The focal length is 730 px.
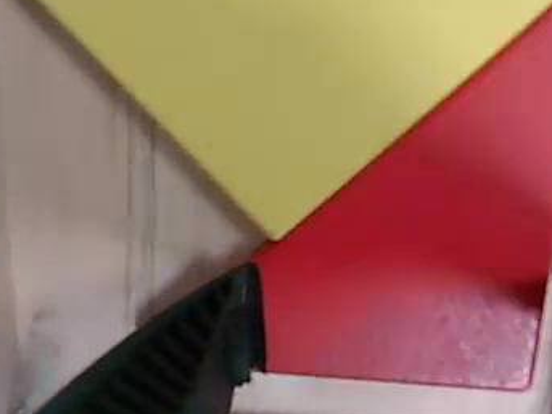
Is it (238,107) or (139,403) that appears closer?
(139,403)

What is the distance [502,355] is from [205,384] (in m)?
0.070

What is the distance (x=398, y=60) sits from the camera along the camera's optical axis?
13.5cm

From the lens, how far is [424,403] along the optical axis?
6.32 inches

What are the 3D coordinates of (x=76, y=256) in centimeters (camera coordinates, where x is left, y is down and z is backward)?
(4.2, 1.0, -15.5)

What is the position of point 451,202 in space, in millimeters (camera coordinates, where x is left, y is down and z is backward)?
(-34, -1, -141)

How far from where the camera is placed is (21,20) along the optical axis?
14.1 cm

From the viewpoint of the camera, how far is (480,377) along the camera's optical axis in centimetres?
14.9

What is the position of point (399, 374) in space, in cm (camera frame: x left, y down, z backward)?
(-2.5, 3.4, -15.0)

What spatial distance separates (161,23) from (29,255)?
58mm

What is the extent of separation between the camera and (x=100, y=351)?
16.0 cm

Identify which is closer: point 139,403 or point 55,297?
point 139,403

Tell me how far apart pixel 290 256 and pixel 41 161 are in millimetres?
54

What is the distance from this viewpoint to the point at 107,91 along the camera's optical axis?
0.145 meters

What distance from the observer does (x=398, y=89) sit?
13.6 cm

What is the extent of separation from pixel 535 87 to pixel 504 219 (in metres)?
0.026

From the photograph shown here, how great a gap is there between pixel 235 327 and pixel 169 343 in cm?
1.4

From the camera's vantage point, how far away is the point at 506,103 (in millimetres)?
136

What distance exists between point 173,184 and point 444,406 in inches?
2.99

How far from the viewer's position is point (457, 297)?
14.6 centimetres
